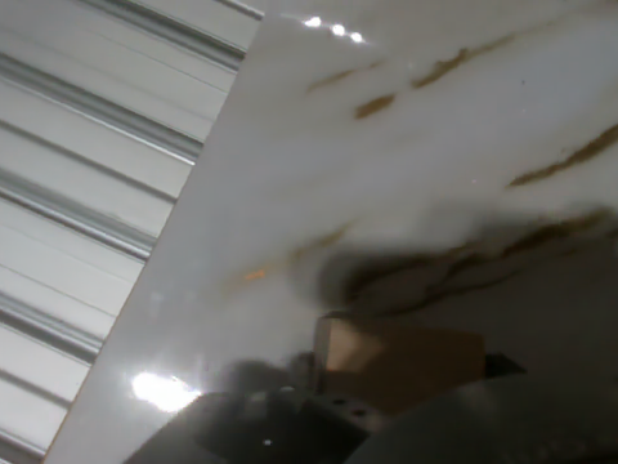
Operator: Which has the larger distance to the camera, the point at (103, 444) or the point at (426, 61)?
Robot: The point at (426, 61).
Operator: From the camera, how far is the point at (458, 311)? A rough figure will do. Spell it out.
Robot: Twenty-four centimetres.
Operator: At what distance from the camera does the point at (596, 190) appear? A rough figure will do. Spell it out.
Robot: Twenty-six centimetres.
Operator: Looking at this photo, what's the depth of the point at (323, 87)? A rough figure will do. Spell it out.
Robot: Twenty-five centimetres.
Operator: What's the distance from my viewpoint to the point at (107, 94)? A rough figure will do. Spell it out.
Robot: Twenty-five centimetres.
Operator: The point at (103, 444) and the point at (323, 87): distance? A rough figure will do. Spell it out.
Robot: Seventeen centimetres.
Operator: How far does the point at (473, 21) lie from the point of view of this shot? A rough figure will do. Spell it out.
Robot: Twenty-six centimetres.
